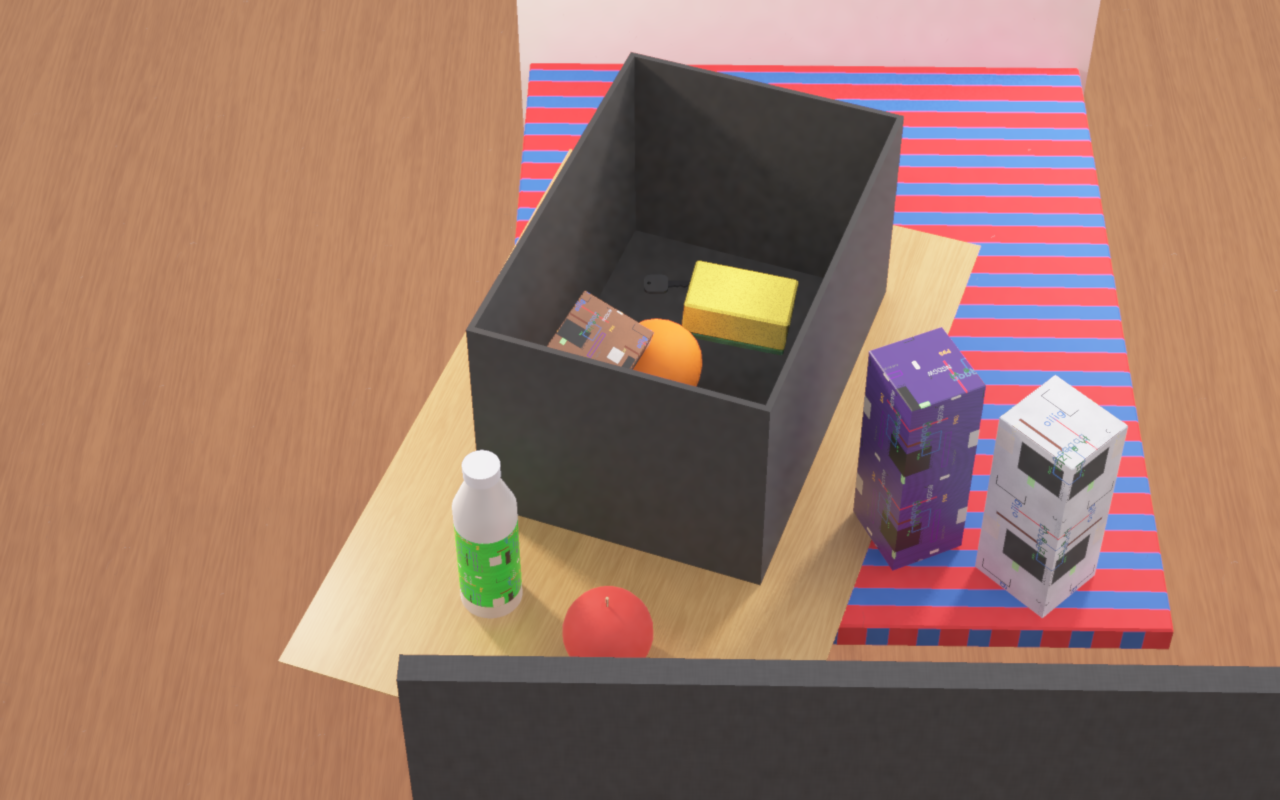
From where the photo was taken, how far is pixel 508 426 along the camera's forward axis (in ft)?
6.38

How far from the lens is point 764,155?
7.027ft

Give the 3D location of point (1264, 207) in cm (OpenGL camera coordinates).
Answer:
(91.2, 28.1, -337.9)

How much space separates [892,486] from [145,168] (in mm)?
1840

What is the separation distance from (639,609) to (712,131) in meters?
0.50

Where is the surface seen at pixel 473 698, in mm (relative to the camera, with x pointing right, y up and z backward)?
(-104, -186, -1444)

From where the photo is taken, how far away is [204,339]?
3.21 meters

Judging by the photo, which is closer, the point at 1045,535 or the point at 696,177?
the point at 1045,535

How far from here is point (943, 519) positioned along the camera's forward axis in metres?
1.96

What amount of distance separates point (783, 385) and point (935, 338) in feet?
0.47

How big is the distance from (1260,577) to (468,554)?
137.7 centimetres

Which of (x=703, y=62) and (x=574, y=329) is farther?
(x=703, y=62)

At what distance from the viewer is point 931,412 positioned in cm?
184.9

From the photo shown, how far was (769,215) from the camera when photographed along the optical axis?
2194mm

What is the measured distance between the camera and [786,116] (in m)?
2.10

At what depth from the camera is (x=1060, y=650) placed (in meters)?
2.84

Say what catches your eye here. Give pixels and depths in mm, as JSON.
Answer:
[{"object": "bottle", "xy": [487, 539], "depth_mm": 1877}]

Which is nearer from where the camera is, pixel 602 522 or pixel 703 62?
pixel 602 522
